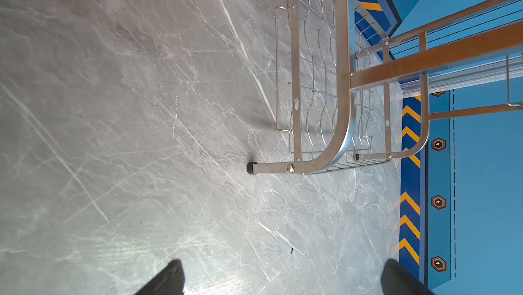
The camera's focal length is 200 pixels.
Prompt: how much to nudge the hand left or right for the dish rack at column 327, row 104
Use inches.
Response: 3.6 in right

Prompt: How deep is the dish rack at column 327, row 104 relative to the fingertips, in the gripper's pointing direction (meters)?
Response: 0.355 m

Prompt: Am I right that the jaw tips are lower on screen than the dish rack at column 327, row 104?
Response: yes

